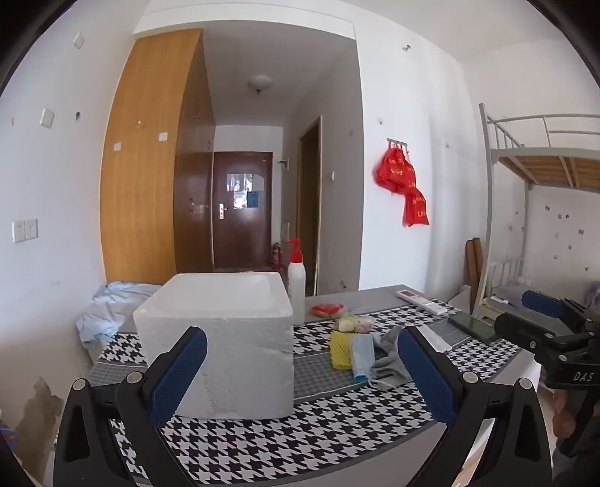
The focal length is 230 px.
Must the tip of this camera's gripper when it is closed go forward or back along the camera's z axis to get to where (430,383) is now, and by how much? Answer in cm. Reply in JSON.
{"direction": "back", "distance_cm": 5.8}

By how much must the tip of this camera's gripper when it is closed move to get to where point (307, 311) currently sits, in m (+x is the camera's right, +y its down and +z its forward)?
(0.016, 0.100, 0.484)

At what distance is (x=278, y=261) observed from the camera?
394.0cm

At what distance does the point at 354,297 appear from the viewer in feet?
2.32

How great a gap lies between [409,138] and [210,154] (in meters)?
2.85

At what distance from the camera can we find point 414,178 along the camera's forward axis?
1503 millimetres

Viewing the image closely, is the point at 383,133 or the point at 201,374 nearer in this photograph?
the point at 201,374

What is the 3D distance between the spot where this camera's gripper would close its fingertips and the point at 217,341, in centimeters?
13.1

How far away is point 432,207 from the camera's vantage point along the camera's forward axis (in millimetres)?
1736

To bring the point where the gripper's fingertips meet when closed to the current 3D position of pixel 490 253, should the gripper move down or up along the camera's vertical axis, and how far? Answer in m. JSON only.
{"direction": "up", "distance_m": 0.086}

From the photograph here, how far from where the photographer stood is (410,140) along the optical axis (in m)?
1.54

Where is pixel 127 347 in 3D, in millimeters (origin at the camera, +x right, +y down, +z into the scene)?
(-375, 187, 366)

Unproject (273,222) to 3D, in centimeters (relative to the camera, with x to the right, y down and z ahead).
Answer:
(-48.8, -68.0, 401.0)

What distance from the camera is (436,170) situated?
168.0cm

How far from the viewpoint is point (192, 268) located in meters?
1.94

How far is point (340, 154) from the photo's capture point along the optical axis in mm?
1805

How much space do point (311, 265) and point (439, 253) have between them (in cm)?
165.7

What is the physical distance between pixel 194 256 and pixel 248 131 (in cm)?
269.4

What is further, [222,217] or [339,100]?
[222,217]

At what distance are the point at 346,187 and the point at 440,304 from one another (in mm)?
1342

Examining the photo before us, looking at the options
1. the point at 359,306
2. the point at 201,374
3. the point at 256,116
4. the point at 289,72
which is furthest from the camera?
the point at 256,116

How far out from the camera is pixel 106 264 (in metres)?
1.19

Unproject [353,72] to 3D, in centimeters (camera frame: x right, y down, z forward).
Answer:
(42.5, -154.4, 138.2)

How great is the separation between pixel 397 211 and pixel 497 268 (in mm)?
927

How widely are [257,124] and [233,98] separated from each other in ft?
3.53

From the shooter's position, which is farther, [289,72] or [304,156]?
[304,156]

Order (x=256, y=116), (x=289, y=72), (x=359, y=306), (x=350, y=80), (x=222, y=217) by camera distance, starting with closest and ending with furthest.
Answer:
(x=359, y=306) < (x=350, y=80) < (x=289, y=72) < (x=256, y=116) < (x=222, y=217)
